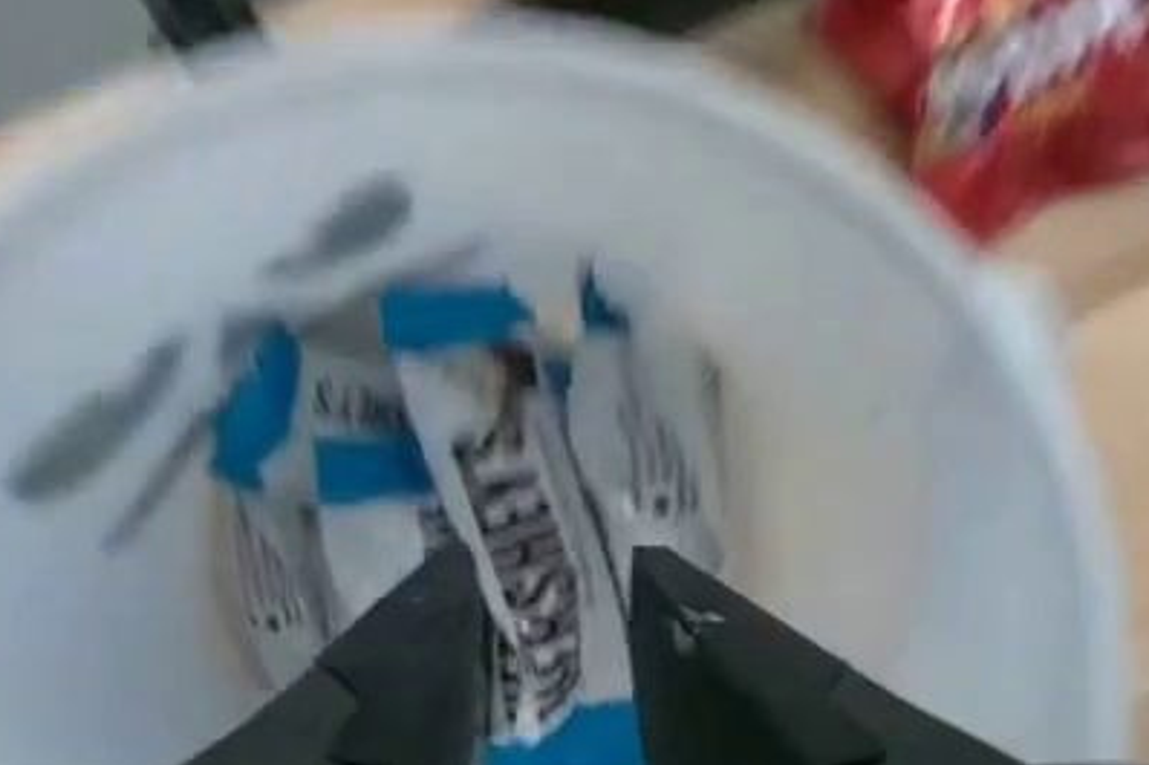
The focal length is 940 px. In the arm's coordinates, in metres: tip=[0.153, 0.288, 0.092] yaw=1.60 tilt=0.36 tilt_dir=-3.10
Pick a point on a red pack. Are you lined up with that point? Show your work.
Red pack: pixel (1020, 50)
Where the gripper would land: (538, 546)
Error right in the picture ~ 0.105 m
Error up in the picture ~ 0.100 m
Picture right, in the arm's axes = (cos(yaw), sin(yaw)) = (cos(1.60), sin(1.60)) = (-0.029, 1.000)
Picture up, in the arm's axes = (-sin(yaw), cos(yaw)) = (-1.000, -0.029)
Move = error right * picture right + error up * picture up = 0.105 * (-0.029, 1.000) + 0.100 * (-1.000, -0.029) = (-0.103, 0.102) m
New position = tip + move = (0.153, 0.288) + (-0.103, 0.102) = (0.050, 0.390) m
Distance to move = sqrt((-0.103)**2 + 0.102**2) = 0.145 m
Lined up (within 0.02 m)? 0.145 >= 0.02, so no
